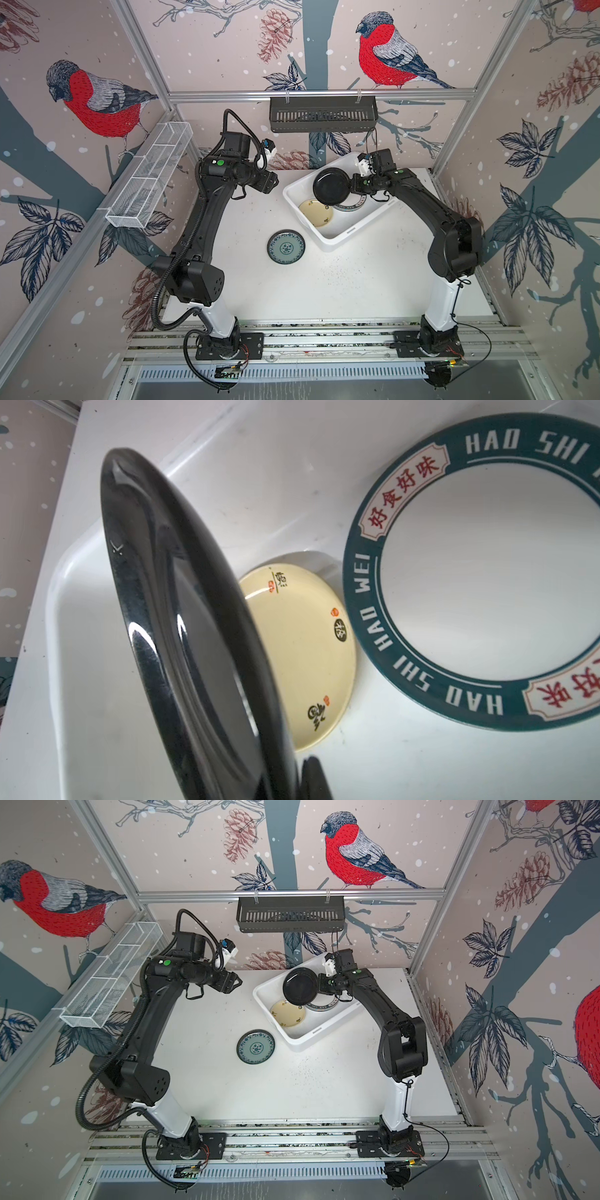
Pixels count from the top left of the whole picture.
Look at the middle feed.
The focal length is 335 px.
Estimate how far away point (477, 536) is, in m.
0.220
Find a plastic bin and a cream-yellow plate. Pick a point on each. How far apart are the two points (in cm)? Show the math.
Plastic bin: at (280, 420), depth ~ 18.8 cm
Cream-yellow plate: at (302, 651), depth ~ 29.4 cm
Offset across the image ~ 14.2 cm
Depth offset = 29.4 - 18.8 = 10.6 cm
Total distance = sqrt(offset across the image**2 + depth offset**2) = sqrt(14.2**2 + 10.6**2) = 17.7 cm
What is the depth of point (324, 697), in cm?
27.5
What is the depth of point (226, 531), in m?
0.269
